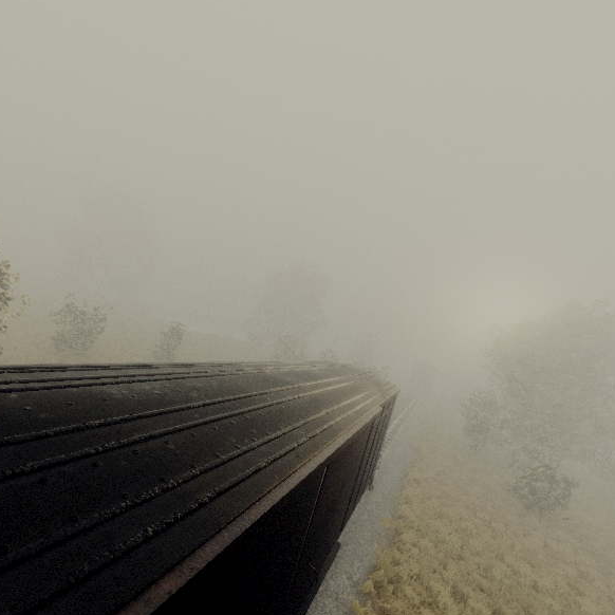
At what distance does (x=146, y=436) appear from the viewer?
111 inches

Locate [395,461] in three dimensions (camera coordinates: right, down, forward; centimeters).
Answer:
(521, 912, 1973)

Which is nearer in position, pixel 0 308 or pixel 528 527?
pixel 0 308

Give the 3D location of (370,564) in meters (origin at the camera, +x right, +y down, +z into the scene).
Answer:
(1.90, 7.79, 10.01)

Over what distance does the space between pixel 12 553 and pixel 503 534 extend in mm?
19205

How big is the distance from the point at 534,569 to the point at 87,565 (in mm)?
17512

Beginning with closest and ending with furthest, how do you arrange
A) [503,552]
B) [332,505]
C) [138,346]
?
[332,505] < [503,552] < [138,346]

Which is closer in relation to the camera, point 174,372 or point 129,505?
point 129,505

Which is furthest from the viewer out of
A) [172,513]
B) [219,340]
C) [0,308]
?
[219,340]

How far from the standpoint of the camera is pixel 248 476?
9.84ft

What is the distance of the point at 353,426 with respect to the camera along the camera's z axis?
19.5 feet

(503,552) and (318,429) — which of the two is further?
(503,552)

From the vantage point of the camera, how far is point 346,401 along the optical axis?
23.7ft

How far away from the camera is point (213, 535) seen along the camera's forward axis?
2.23 metres

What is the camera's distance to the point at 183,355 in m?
31.9

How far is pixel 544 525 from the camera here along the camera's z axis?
17054mm

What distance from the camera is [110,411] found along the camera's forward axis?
3.05 metres

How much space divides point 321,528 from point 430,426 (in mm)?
31067

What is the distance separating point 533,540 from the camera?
15.0m

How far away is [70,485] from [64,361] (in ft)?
73.0

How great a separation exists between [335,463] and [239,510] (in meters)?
3.26
